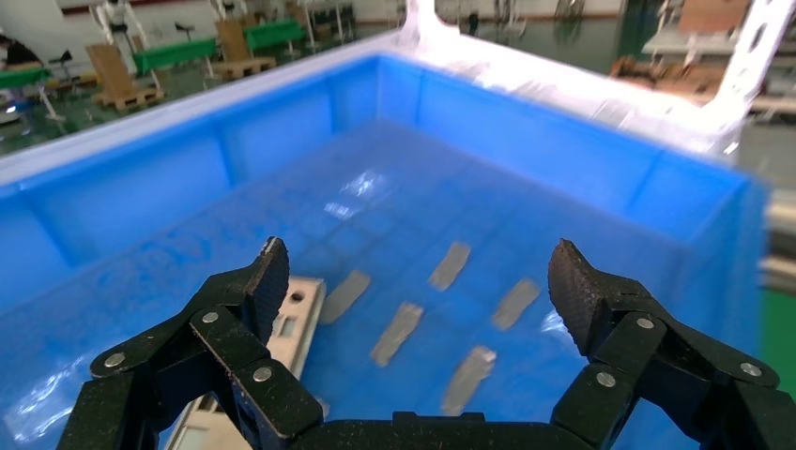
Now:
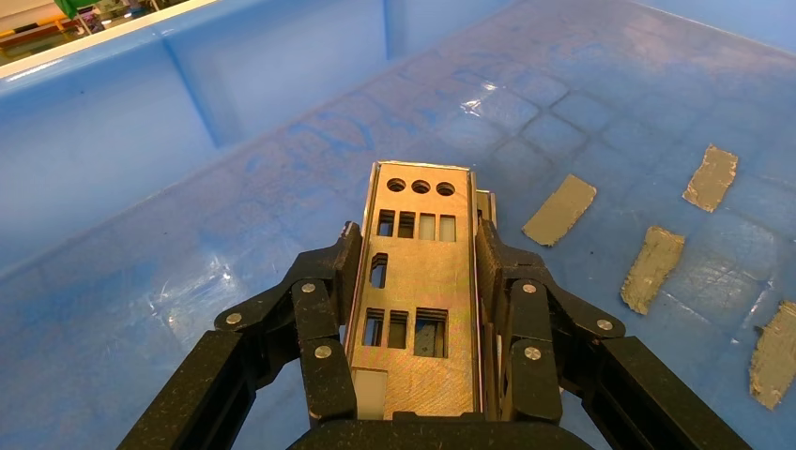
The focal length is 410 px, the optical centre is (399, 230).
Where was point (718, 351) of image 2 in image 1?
[430, 383]
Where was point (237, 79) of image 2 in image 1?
[90, 213]
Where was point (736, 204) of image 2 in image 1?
[462, 282]
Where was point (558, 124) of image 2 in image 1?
[354, 232]
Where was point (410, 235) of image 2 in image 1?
hidden
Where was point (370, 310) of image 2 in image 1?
hidden
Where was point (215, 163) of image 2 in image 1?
[69, 280]
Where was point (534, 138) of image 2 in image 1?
[334, 243]
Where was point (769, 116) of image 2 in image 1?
[495, 218]
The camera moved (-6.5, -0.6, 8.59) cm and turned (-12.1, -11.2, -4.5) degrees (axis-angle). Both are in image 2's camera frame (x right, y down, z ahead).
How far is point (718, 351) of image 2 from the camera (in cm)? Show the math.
Match in image 1: (430, 383)
Lens distortion: small
Without the rotation = (430, 383) rotated by (12.1, 11.2, 4.5) degrees = (500, 298)
Parallax in x = 500 - 718 = -218 px
Pixels from centre = 500 - 399 = 101 px
Depth = (focal length * move right - pixels from centre * move ahead) / parallax = (410 * (-6.5) - 101 * 8.59) / (-218) = (-2665 - 867.59) / (-218) = -3532.59 / (-218) = 16.2 cm
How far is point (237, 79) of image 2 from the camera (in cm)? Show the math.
Match in image 1: (90, 213)
Lens distortion: small
Without the rotation = (90, 213) rotated by (12.1, 11.2, 4.5) degrees = (198, 112)
Parallax in x = 198 - 237 = -39 px
Pixels from centre = 198 - 399 = -201 px
Depth = (focal length * move right - pixels from centre * move ahead) / parallax = (410 * (-6.5) - (-201) * 8.59) / (-39) = (-2665 - (-1726.59)) / (-39) = -938.41 / (-39) = 24.1 cm
